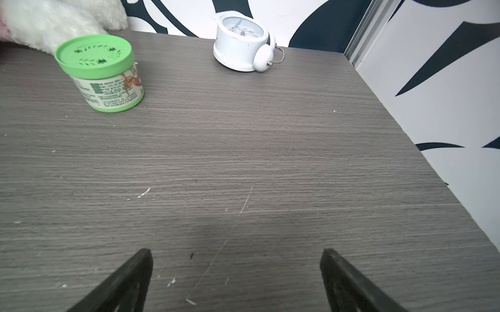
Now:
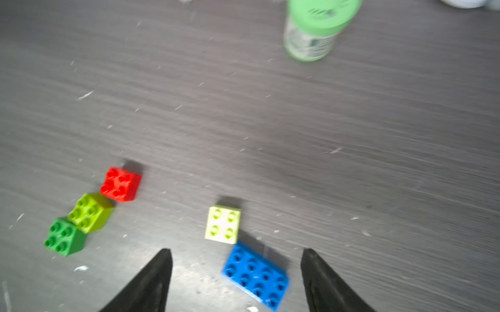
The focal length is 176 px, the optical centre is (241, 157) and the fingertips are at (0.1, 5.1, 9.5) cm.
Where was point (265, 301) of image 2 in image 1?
out of view
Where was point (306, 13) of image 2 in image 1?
[76, 62]
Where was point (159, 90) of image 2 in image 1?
out of view
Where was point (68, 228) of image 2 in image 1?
out of view
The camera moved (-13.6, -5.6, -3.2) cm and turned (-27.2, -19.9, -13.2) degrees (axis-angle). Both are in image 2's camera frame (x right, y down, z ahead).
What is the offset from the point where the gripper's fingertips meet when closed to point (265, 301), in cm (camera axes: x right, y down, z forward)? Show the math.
In image 1: out of view, so can't triangulate
Depth by eye: about 16.9 cm
Right of the camera: about 2.3 cm
Down from the camera: about 13.0 cm
Offset = (right, down, depth) - fingertips = (2.3, 13.0, 16.9) - (0.1, 5.1, 9.5) = (2.2, 7.9, 7.4) cm
Between the fingers? no
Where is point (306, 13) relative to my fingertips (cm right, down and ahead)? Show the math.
In image 1: (76, 62)
Lens distortion: small
Without the rotation = (76, 62) rotated by (27.2, 19.9, 13.2) degrees = (154, -87)
Shift in x = 154 - 306 = -152 px
Pixels from centre = 154 - 241 = -87 px
Depth = (focal length * move right - pixels from centre * move ahead) / shift = (176 * (-13.6) - (-87) * (-3.2)) / (-152) = (-2393.6 - 278.4) / (-152) = -2672 / (-152) = 17.6 cm
Right of the camera: about 6.6 cm
Down from the camera: about -13.5 cm
Offset = (right, down, depth) - fingertips = (6.6, -13.5, 17.6) - (0.1, 5.1, 9.5) = (6.5, -18.6, 8.1) cm
Between the fingers? no
